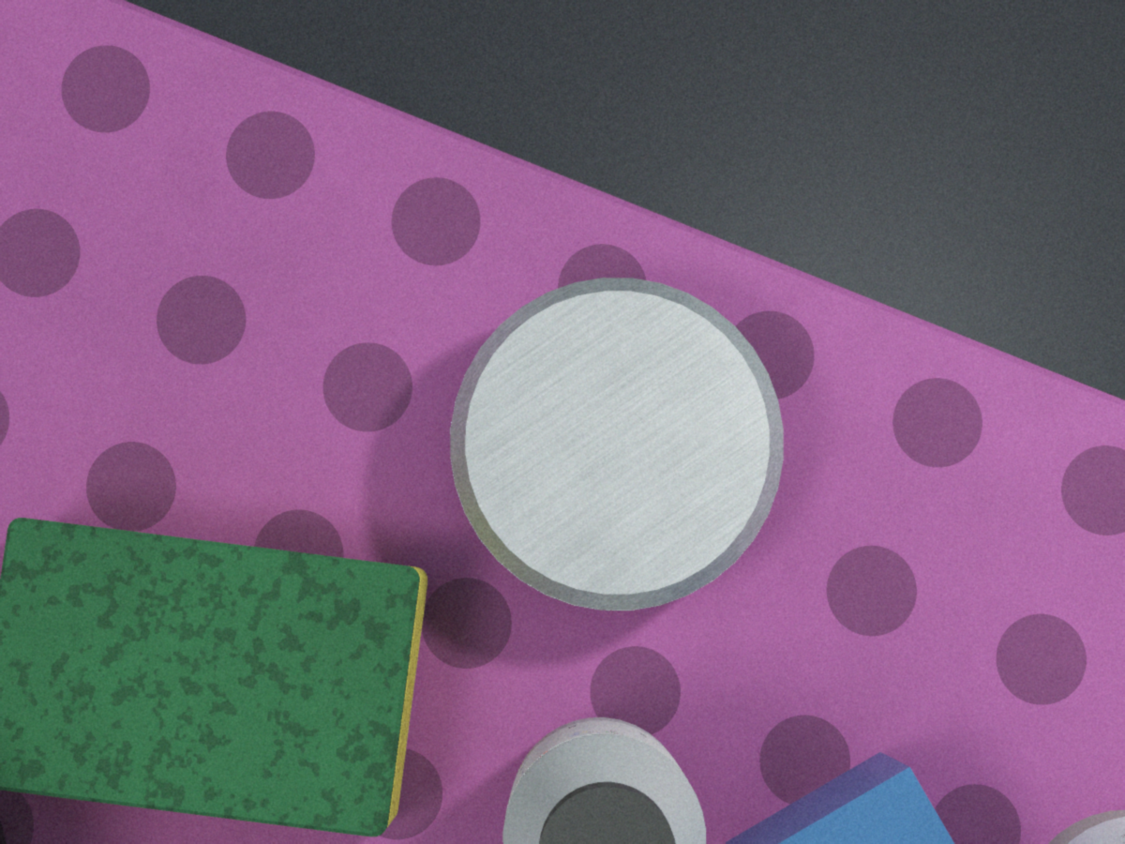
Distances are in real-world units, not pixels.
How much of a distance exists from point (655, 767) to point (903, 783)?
0.07 meters

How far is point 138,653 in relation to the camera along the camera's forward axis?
21.11 inches

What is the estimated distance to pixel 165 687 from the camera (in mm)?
536

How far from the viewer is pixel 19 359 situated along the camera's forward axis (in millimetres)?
581

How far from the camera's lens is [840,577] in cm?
57.6

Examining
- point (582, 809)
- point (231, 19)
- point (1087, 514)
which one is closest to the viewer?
point (582, 809)

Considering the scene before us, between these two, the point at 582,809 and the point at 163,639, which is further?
the point at 163,639

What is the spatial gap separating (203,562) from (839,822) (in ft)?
0.56

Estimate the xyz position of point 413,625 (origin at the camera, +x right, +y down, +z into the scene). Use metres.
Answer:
(-0.037, 0.051, 0.540)

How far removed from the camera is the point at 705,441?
1.785 feet

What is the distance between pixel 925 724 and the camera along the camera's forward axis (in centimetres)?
57.3

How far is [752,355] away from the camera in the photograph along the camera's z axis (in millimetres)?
548

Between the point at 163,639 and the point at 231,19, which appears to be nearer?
the point at 163,639

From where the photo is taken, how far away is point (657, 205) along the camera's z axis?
138.4 centimetres

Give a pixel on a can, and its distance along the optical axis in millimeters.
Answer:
(617,444), 544 millimeters

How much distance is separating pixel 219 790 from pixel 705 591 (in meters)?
0.14

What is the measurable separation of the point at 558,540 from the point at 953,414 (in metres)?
0.12

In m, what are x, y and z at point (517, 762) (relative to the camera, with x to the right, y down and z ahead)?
(-0.012, 0.091, 0.573)
